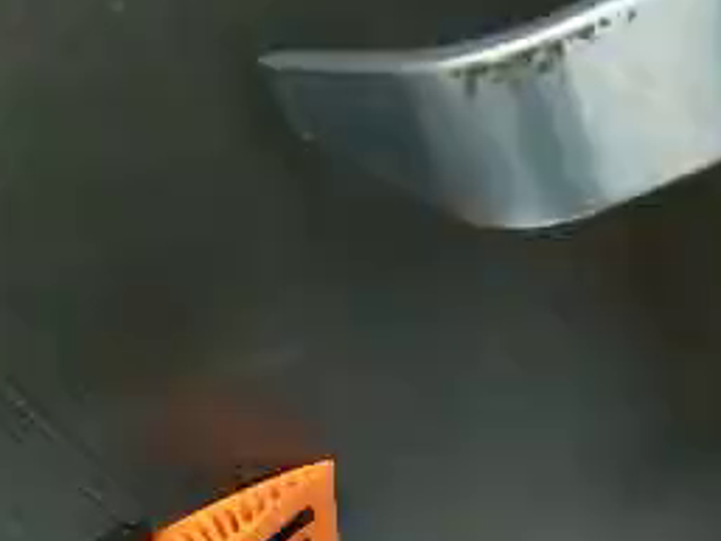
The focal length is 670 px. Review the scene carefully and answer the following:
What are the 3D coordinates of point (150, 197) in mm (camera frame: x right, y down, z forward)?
(-39, -14, 149)

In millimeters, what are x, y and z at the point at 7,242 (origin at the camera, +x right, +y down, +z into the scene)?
(-64, -5, 149)

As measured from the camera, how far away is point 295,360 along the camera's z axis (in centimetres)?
16.5

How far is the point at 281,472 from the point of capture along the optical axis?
17.3 centimetres

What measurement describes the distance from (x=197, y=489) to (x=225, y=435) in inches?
0.63

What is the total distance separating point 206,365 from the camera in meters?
0.163

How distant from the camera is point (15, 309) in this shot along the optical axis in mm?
154

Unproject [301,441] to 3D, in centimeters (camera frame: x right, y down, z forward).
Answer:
(-1.4, 4.2, 17.1)

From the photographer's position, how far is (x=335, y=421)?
0.171 meters

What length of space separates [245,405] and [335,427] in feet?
0.071

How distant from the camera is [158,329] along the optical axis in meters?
0.159

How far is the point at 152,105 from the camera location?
14.1cm

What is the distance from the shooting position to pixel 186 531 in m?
0.151

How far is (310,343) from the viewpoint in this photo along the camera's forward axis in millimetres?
164

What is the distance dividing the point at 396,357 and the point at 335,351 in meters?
0.015
